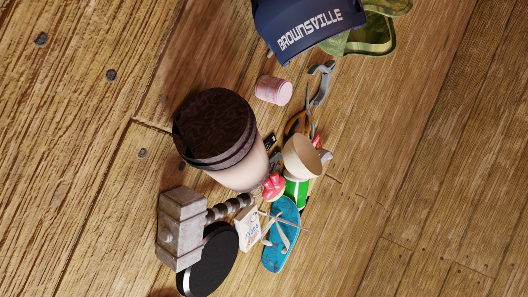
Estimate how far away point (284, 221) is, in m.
1.146
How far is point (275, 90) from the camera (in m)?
0.939
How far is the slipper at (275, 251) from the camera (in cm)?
125.0
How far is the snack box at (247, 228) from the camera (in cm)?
115.4
